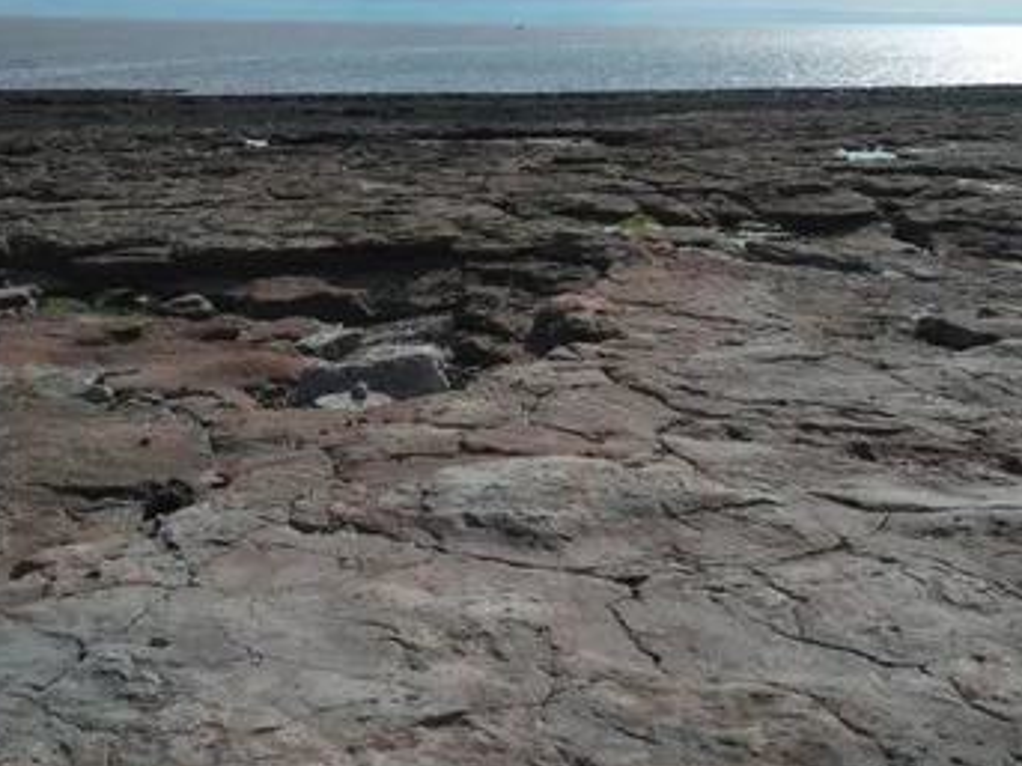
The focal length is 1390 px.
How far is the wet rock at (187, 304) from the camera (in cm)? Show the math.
Opposite edges: (159, 306), (214, 306)
True span ~ 35.3 cm
Apparent span = 214 - 159 = 55 px
Distance from the camera = focal length * true span / apparent span = 1390 * 35.3 / 55 = 892.1 cm
